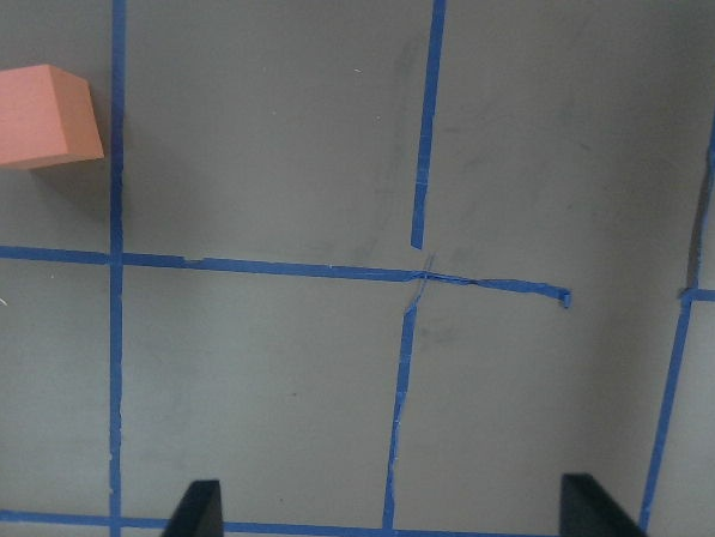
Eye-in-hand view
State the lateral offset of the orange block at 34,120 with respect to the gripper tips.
It's 22.6 cm left.
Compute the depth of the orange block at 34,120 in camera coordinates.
37.7 cm from the camera.
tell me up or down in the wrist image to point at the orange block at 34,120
Camera frame says up.
